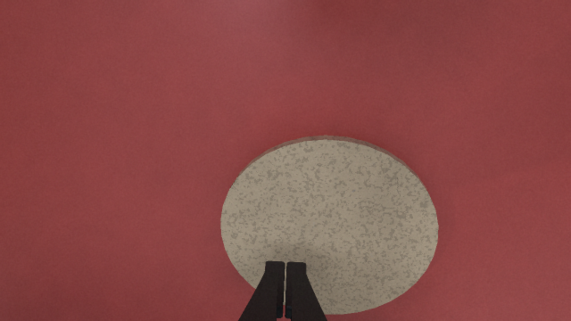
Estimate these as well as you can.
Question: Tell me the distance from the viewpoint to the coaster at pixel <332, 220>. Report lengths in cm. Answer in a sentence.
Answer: From the viewpoint of this photo, the coaster at pixel <332, 220> is 14.1cm away.

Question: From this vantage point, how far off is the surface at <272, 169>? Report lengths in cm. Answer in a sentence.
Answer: Judging by eye, the surface at <272, 169> is 13.4cm from the camera.

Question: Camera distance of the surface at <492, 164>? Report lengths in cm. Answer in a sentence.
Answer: From the viewpoint of this photo, the surface at <492, 164> is 12.8cm away.

